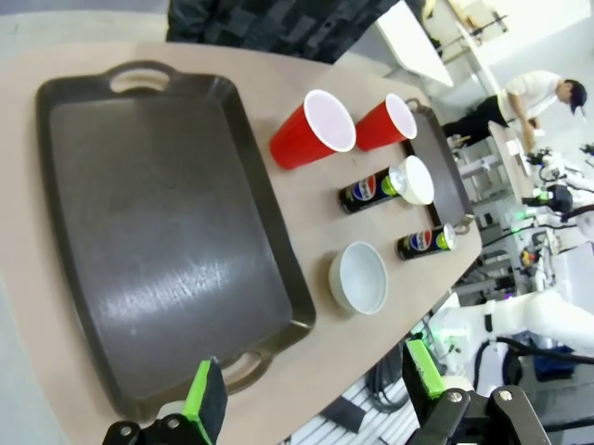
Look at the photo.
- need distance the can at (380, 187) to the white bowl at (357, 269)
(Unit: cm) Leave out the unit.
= 13.9
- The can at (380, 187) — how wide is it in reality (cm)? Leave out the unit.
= 4.6
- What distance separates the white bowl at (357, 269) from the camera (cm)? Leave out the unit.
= 54.5
